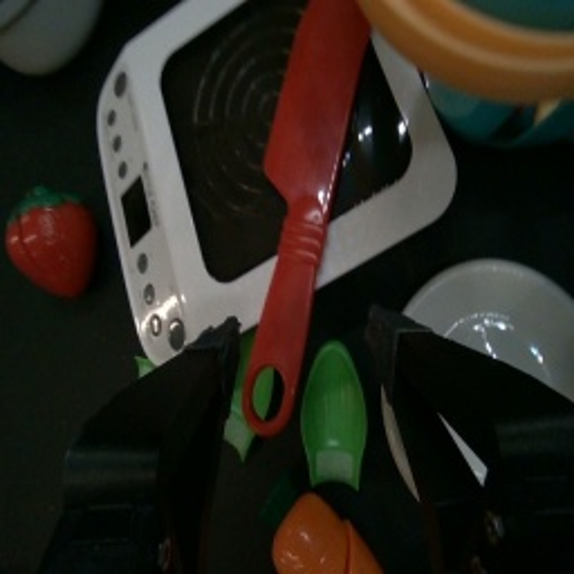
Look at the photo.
(1) Which one is more in the foreground, the surface at (276, 151) or the surface at (106, 93)?
Solution: That would be the surface at (276, 151).
(2) Which one is more in the foreground, the surface at (301, 413) or the surface at (108, 267)?
Solution: That would be the surface at (301, 413).
(3) Which one is more in the foreground, the surface at (142, 207) or the surface at (480, 397)?
Solution: That would be the surface at (480, 397).
(4) Along the viewing direction, how far away is the surface at (350, 456) (cm)? No need to be exact.
Solution: The camera is 18 cm from the surface at (350, 456).
